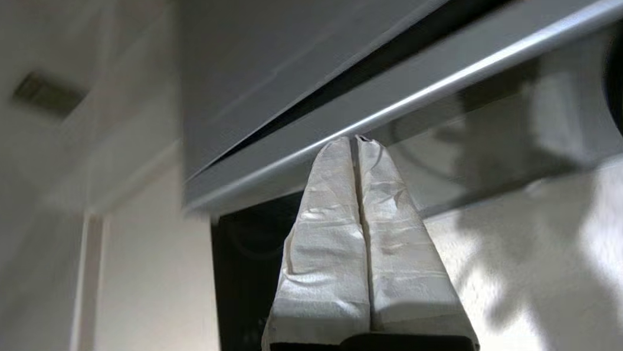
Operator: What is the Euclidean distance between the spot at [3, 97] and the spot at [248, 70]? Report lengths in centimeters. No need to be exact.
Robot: It comes to 60 cm.
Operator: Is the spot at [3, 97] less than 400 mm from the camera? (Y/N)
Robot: N
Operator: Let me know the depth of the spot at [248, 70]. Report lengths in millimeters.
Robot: It's roughly 347 mm from the lens.
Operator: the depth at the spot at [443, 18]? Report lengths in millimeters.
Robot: About 229 mm from the camera.
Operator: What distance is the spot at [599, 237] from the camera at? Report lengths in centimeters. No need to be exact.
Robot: Looks like 39 cm.
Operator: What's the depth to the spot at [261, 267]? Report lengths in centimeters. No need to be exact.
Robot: Roughly 65 cm from the viewpoint.
